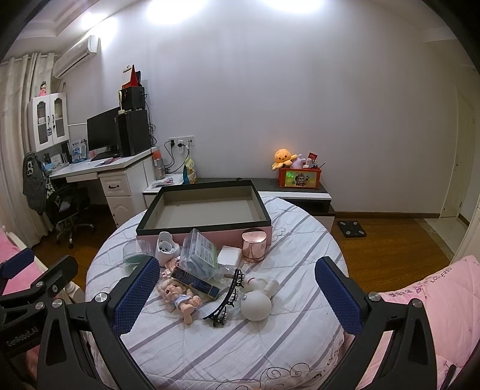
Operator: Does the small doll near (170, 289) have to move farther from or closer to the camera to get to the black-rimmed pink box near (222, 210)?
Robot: farther
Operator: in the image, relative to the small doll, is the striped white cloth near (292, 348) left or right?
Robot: right
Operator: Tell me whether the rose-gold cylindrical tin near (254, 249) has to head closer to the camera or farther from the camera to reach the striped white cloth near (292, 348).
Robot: closer
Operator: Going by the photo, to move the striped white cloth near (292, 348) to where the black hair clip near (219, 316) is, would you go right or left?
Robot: left
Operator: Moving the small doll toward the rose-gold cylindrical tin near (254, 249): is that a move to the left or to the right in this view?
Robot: right
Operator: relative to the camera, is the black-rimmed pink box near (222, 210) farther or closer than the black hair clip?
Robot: farther
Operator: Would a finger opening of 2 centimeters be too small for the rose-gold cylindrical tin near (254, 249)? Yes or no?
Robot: yes
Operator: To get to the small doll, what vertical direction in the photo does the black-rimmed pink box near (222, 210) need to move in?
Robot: down
